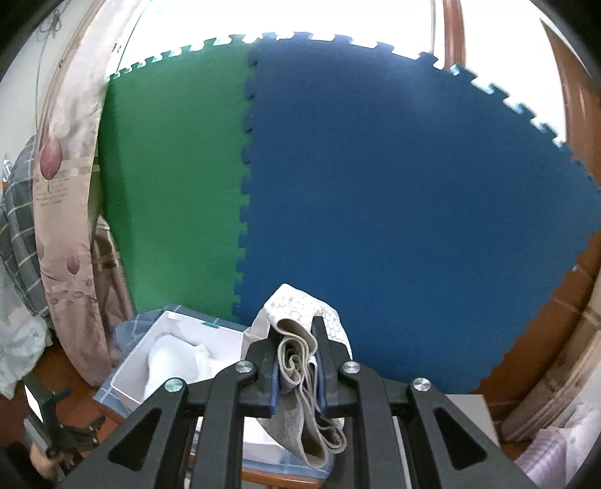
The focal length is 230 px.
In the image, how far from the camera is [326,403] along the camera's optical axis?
6.2 cm

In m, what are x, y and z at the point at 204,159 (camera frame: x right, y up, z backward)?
(-0.229, 0.249, -0.504)

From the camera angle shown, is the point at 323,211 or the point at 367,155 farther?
the point at 323,211

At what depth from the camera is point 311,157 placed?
0.438 meters

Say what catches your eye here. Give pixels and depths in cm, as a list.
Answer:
- white garment (177,361): 36.9 cm

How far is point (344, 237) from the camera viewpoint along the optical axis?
51.2cm

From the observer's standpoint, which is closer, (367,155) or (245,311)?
(367,155)

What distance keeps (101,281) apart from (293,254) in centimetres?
77.0

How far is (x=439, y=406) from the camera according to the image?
1.93 inches

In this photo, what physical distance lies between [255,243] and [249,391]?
0.520m

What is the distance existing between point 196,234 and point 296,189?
0.320 meters

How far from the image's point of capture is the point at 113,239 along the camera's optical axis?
2.233 ft

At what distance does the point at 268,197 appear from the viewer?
509mm

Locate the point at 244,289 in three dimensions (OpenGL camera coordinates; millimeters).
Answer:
(-148, -84, -639)

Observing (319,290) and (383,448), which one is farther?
(319,290)

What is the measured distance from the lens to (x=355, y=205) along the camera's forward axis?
1.544 ft

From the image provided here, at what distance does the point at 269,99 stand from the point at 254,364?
481mm

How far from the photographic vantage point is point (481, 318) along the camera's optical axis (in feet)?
1.646
